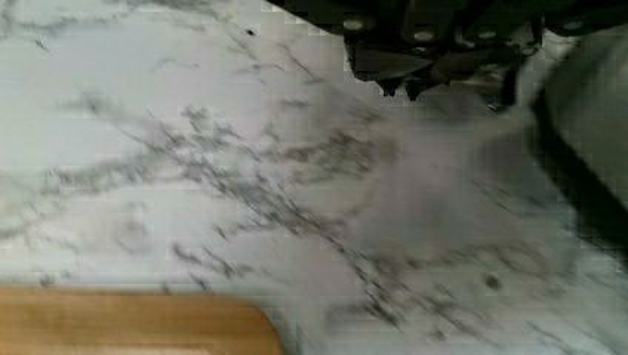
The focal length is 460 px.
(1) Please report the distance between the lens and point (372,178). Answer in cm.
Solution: 21.1 centimetres
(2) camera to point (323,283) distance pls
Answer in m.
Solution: 0.179 metres
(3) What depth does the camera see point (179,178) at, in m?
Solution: 0.197 metres
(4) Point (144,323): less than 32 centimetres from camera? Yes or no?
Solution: yes
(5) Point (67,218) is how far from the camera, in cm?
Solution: 18.0 centimetres
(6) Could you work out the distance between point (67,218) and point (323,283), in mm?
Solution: 104 millimetres
